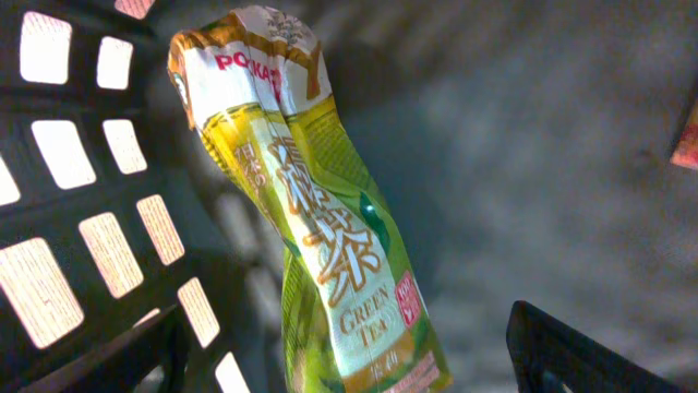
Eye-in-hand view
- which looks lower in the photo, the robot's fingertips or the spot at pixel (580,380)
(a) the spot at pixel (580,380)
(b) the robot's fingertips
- a
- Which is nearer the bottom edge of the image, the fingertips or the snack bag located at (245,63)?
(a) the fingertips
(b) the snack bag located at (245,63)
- a
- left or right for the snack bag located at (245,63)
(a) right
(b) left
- b
